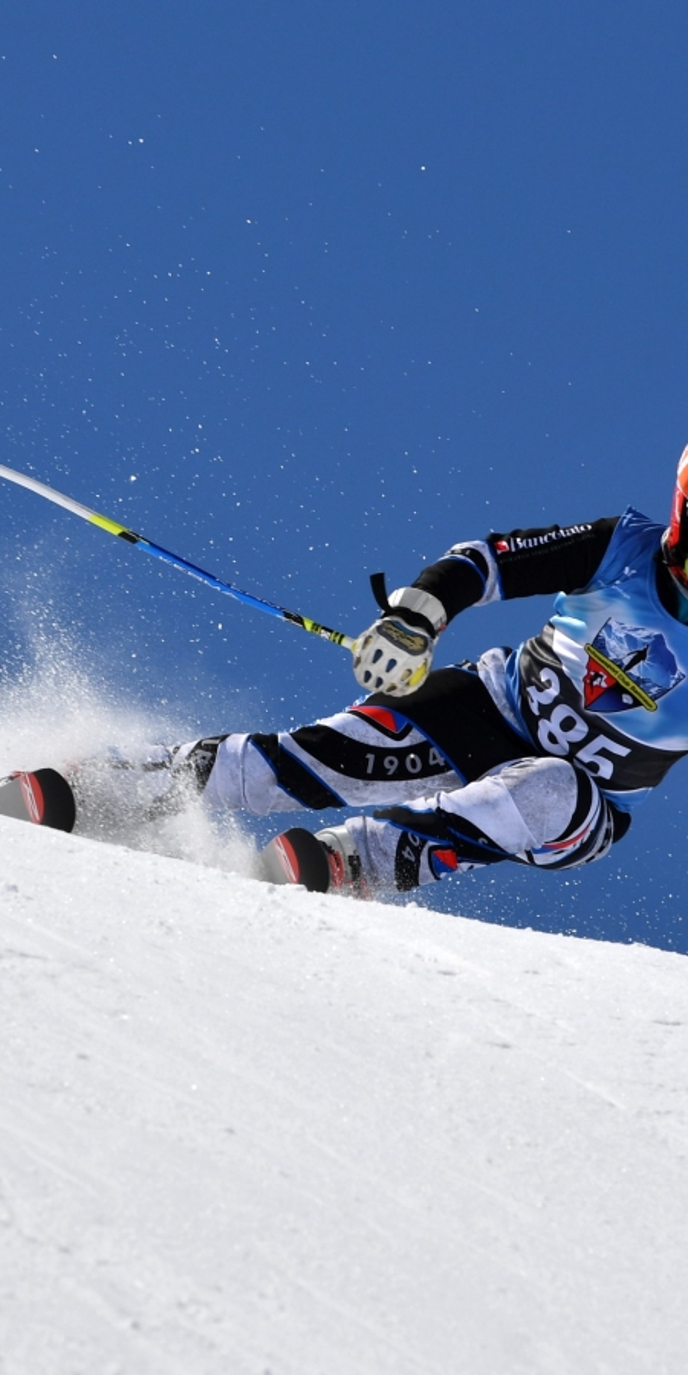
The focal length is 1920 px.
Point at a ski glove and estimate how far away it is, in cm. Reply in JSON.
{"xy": [399, 642], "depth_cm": 293.5}
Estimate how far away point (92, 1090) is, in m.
1.814
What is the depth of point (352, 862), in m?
3.120
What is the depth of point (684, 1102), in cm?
204.4
